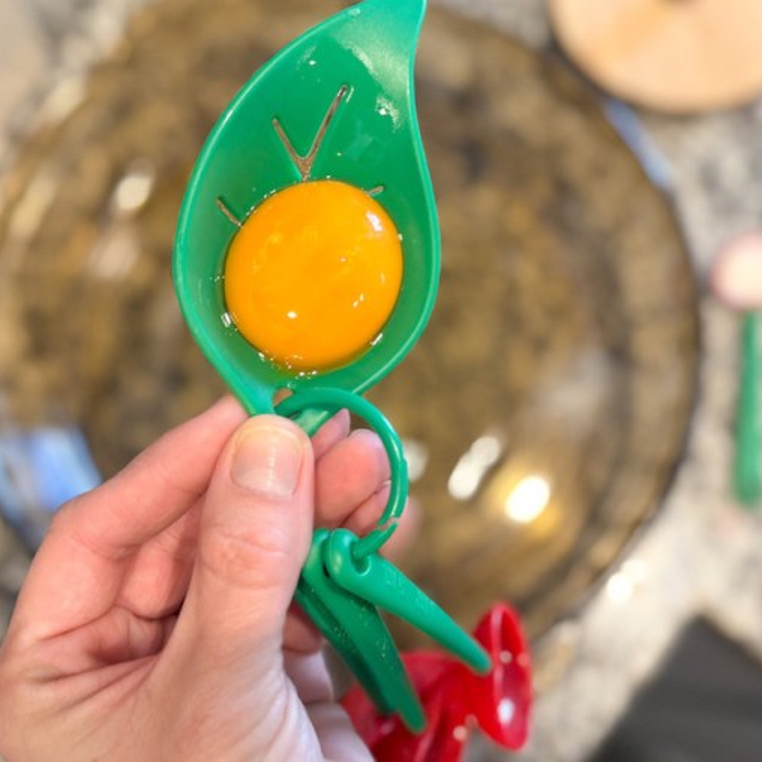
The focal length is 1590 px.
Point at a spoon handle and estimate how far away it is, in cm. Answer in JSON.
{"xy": [750, 417], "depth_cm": 44.7}
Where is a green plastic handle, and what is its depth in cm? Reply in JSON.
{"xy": [357, 638], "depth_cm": 32.0}
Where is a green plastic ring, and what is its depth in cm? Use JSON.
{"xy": [389, 444], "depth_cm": 31.6}
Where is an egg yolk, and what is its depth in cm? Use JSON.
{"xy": [314, 275], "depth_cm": 32.7}
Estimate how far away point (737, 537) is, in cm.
45.0
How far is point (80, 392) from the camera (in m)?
0.429
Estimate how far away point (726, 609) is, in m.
0.447
